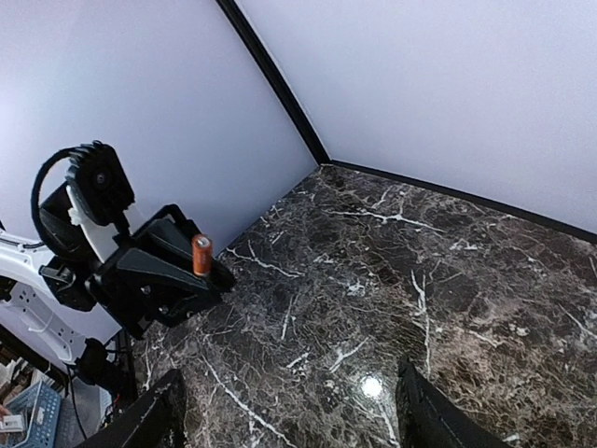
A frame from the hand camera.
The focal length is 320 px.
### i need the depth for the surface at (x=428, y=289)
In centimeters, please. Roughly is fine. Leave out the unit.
42

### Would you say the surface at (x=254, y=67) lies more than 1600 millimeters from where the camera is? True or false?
false

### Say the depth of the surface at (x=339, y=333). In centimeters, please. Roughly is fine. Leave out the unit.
45

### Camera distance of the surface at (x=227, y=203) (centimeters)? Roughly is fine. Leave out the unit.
83

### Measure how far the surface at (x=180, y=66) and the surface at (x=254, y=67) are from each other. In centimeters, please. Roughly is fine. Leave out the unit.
20

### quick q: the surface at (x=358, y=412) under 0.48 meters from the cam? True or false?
true

